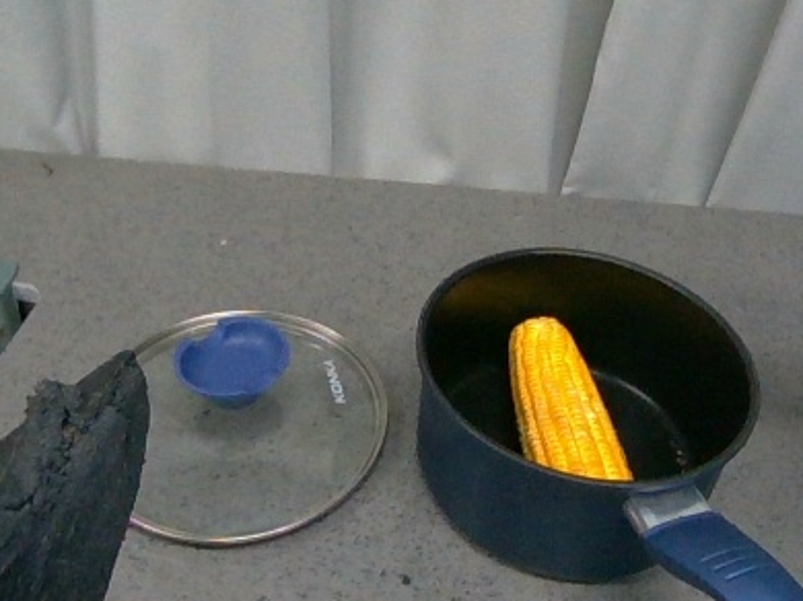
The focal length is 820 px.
- How far left or right of the fingertips is the pot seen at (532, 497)? In inches, please. Format: JSON Count right as positive.
- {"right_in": 1.8}
- Identify whether the end effector should move up or down in the wrist image to point at the pot. Format: JSON
- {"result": "down"}
- Looking down the gripper's axis, how far ahead of the tips is the pot? In inches, please. Format: JSON
- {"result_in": 7.1}
